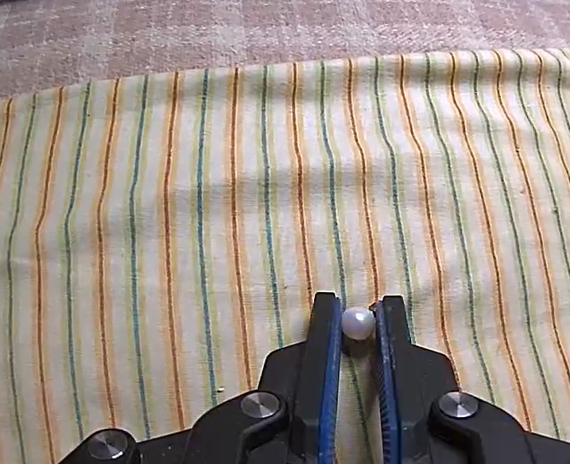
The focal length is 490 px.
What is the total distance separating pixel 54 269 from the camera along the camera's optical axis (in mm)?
125

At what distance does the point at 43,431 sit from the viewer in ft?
0.36

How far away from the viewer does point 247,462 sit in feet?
0.24

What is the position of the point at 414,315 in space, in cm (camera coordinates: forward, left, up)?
(13.2, -3.5, -2.4)

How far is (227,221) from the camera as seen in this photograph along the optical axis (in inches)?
5.32

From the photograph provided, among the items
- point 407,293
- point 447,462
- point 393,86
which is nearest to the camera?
point 447,462

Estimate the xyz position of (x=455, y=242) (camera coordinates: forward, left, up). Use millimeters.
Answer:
(139, -50, -4)

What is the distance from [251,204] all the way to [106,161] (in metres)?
0.04

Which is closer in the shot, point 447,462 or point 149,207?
point 447,462

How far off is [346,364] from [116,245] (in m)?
0.07

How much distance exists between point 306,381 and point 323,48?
0.392ft

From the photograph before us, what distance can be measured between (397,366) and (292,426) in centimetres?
2.6

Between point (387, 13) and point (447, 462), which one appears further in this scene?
point (387, 13)

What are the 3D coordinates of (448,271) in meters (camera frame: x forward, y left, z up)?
(0.136, -0.047, -0.012)

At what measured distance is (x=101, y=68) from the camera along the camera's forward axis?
152 millimetres

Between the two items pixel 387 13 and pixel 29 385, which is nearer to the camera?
pixel 29 385

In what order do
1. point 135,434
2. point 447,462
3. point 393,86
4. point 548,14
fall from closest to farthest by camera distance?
point 447,462
point 135,434
point 393,86
point 548,14

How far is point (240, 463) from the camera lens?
2.75 inches

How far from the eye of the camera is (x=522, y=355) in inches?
5.07

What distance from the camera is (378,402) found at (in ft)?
0.40

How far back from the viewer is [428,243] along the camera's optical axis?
5.45 inches

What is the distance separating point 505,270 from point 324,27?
0.11 metres

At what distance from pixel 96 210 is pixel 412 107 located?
10.4 centimetres
